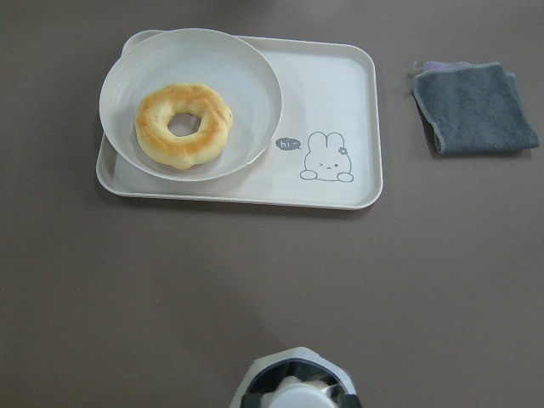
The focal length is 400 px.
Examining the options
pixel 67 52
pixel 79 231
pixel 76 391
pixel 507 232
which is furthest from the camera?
pixel 67 52

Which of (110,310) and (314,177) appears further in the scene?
(314,177)

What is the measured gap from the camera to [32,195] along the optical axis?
16.22 inches

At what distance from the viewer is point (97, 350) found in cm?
36.2

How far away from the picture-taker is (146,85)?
1.527 ft

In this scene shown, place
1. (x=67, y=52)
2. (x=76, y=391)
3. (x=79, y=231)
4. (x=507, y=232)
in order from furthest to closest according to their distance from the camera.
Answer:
(x=67, y=52), (x=507, y=232), (x=79, y=231), (x=76, y=391)

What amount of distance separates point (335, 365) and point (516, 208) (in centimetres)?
26.9

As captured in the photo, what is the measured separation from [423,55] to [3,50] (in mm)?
524

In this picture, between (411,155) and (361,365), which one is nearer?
(361,365)

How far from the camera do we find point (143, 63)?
46.6cm

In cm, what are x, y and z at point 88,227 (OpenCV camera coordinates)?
(-18.7, 2.2, 40.3)

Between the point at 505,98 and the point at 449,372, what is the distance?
33.4cm

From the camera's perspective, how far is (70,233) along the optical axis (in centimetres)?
40.0

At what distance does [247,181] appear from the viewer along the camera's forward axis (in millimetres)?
431

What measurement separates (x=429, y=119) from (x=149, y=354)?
39.7cm

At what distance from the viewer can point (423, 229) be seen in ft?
1.39

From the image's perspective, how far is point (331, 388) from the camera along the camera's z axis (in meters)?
0.21

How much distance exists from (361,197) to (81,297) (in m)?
0.30

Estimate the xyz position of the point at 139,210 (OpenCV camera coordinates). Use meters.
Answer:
(-0.138, 0.004, 0.413)

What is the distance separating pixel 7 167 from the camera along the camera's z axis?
422mm

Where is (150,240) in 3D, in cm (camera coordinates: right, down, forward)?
(-12.4, 3.5, 40.2)

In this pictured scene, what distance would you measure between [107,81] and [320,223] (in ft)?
0.93

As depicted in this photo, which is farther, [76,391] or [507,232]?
[507,232]
